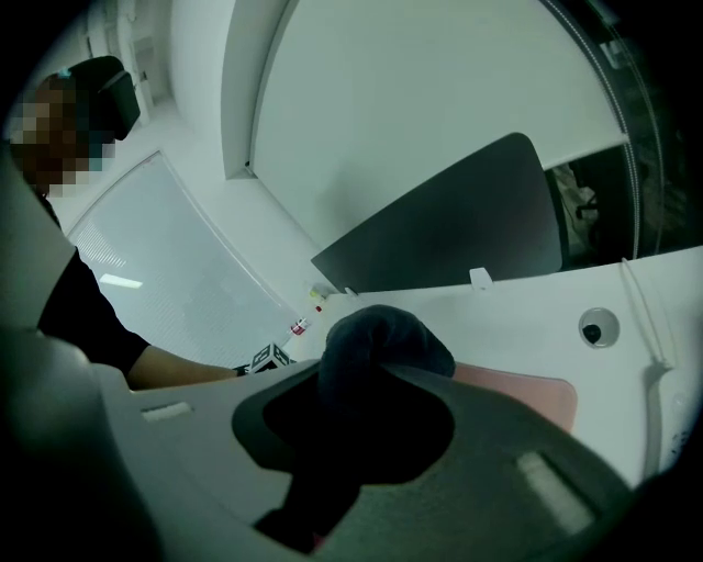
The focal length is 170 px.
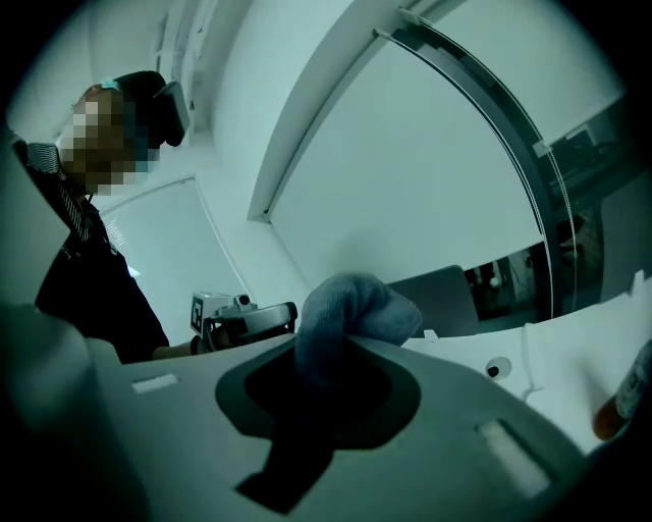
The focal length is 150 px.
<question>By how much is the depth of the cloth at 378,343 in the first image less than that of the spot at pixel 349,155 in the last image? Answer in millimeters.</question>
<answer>418 millimeters.</answer>
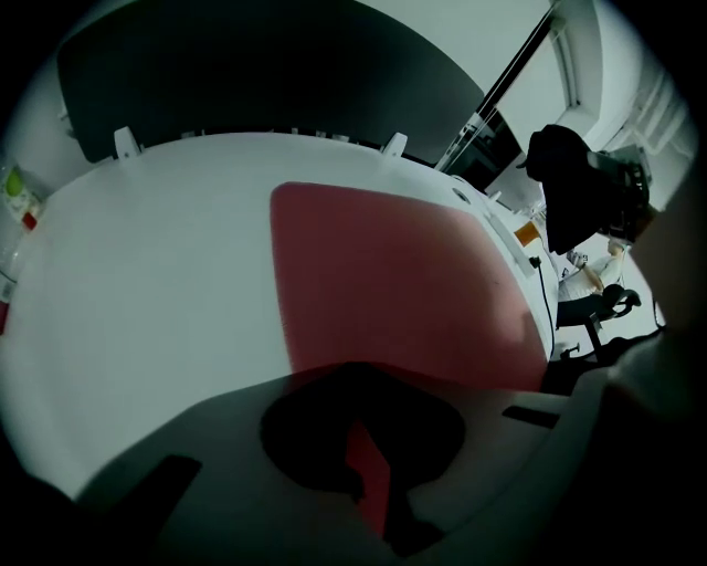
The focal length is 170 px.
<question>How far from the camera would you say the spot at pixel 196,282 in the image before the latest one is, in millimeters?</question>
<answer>822 millimeters.</answer>
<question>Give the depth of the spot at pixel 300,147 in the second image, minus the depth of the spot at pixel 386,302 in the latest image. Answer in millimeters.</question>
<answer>514 millimeters.</answer>
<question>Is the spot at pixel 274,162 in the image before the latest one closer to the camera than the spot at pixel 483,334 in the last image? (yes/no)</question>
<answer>No.</answer>
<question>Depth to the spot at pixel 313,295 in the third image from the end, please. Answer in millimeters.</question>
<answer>930 millimeters.</answer>
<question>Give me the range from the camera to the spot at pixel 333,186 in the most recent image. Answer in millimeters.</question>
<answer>196 millimeters.</answer>
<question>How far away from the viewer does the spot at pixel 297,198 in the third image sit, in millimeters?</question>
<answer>167 millimeters.</answer>
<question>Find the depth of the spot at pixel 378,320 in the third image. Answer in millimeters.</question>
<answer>132 millimeters.</answer>
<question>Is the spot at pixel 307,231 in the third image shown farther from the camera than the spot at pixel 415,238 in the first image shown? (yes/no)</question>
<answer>No.</answer>
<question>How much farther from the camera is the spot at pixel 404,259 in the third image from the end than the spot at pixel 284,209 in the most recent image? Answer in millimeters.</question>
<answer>249 millimeters.</answer>
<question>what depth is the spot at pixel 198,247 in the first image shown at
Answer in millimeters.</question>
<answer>717 millimeters.</answer>
